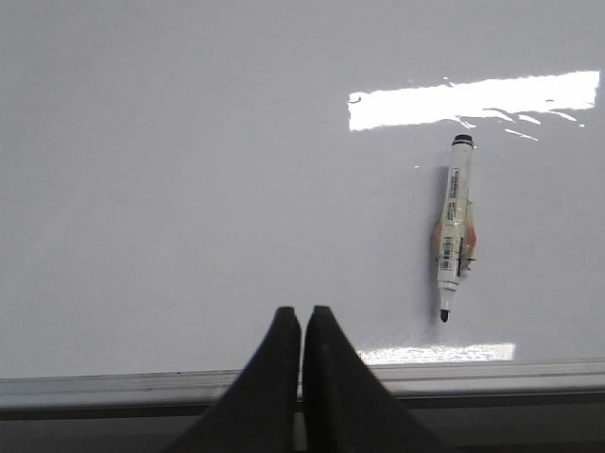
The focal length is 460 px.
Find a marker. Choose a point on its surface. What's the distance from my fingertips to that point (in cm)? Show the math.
Where the fingertips would meet: pixel (301, 340), depth ≈ 11.6 cm
Marker: pixel (455, 236), depth ≈ 32.4 cm
Forward = object depth − fingertip depth = 32.4 − 11.6 = 20.8 cm
Right of the fingertips ≈ 10.6 cm
Down from the fingertips ≈ -1.3 cm
Distance = √(forward² + right² + down²) = √(20.8² + 10.6² + (-1.3)²) = 23.4 cm
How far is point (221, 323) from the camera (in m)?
0.328
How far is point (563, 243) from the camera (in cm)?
34.4
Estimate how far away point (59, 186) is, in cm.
36.7
